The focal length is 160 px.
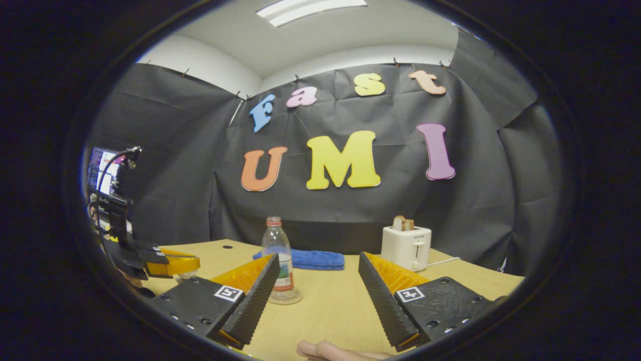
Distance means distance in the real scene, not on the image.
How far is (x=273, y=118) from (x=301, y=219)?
0.885 meters

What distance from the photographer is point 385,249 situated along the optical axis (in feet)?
1.796

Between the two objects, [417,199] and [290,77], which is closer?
[417,199]

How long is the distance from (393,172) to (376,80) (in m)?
0.746

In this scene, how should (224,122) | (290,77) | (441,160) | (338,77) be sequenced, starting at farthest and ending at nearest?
(290,77)
(224,122)
(338,77)
(441,160)

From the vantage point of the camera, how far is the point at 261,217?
0.889m

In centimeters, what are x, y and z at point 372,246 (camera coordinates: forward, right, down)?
(66.4, 23.2, 32.4)

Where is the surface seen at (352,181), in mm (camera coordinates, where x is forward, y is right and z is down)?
(744, 145, -16)

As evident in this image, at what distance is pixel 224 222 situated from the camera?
1.018 metres

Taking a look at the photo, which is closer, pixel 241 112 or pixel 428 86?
pixel 428 86

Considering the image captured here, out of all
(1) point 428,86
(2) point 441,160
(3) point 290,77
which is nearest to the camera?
(2) point 441,160

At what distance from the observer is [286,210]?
2.750ft

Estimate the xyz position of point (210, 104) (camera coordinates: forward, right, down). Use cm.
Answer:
(115.7, -114.6, -93.6)

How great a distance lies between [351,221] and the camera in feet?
2.312

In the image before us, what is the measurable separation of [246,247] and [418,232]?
2.549 ft

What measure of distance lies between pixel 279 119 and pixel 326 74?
58.8 centimetres

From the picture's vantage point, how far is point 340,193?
755mm

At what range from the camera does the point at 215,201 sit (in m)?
1.087

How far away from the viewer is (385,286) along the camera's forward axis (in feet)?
0.263

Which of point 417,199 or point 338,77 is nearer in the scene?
point 417,199

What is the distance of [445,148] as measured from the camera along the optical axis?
1.822 feet

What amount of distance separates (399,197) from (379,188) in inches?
3.95

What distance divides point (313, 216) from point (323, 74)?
1227mm
